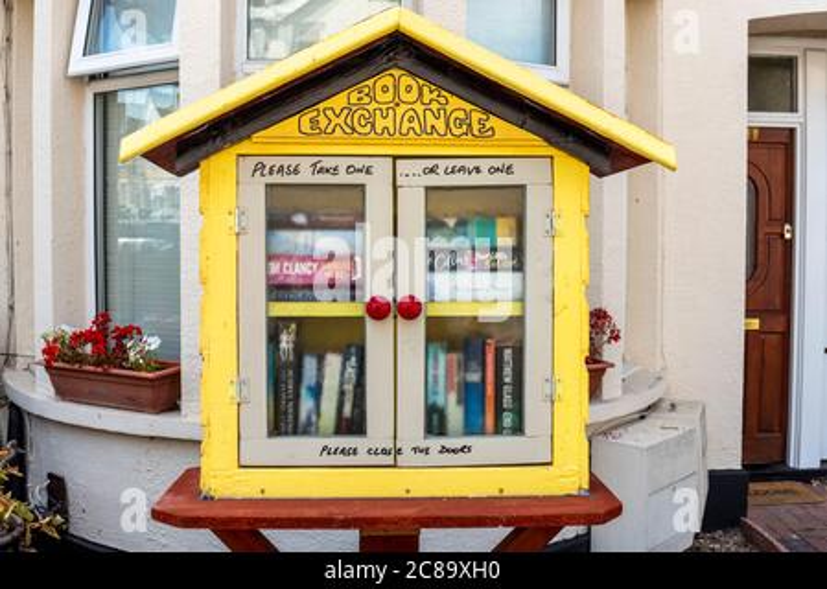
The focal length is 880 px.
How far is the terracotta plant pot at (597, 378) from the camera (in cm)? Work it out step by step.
Edge pixels: (607, 360), (589, 400)
True size: about 21.9 cm
Apparent size = sqrt((607 - 589)^2 + (400 - 360)^2) = 44 px
Depth = focal length * true size / apparent size = 880 * 21.9 / 44 = 438.0 cm
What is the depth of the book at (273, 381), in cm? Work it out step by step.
Edge pixels: (272, 339), (272, 436)
True size: about 28.9 cm
Apparent size = 436 - 339 = 97 px
Depth = focal length * true size / apparent size = 880 * 28.9 / 97 = 262.2 cm
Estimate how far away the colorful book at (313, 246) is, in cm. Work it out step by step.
Edge pixels: (266, 243), (360, 244)
True size: about 27.8 cm
Apparent size = sqrt((360 - 266)^2 + (244 - 243)^2) = 94 px
Depth = focal length * true size / apparent size = 880 * 27.8 / 94 = 260.3 cm
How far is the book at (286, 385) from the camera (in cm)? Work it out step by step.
Edge pixels: (286, 320), (286, 435)
True size: about 34.6 cm
Apparent size = 435 - 320 = 115 px
Depth = focal length * true size / apparent size = 880 * 34.6 / 115 = 264.8 cm
